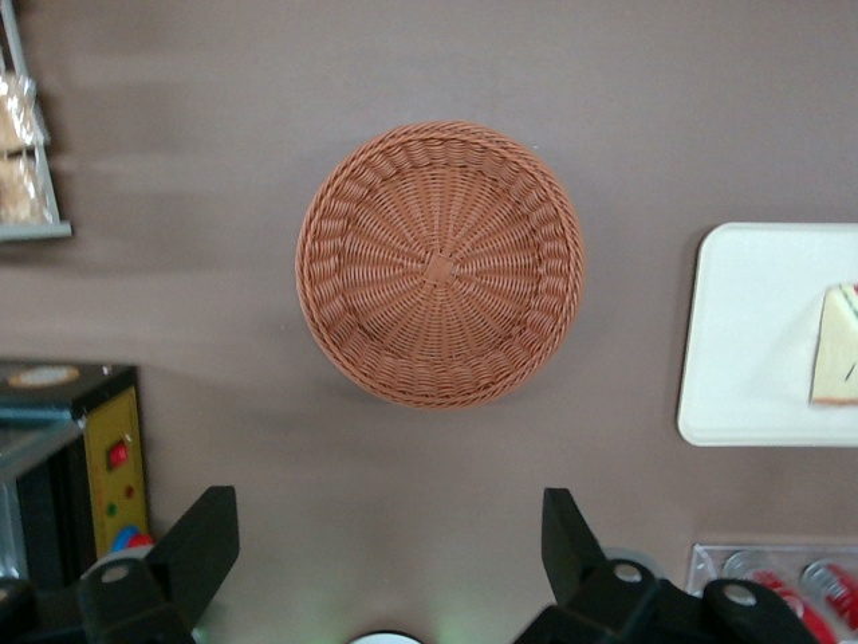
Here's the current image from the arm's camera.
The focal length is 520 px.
gripper-frame vertical shift to the basket seen at (440,263) ... 55 millimeters up
left/right shift for the basket seen at (440,263) ... 23 millimeters to the right
lens-to-basket seen at (440,263) distance ... 565 millimeters
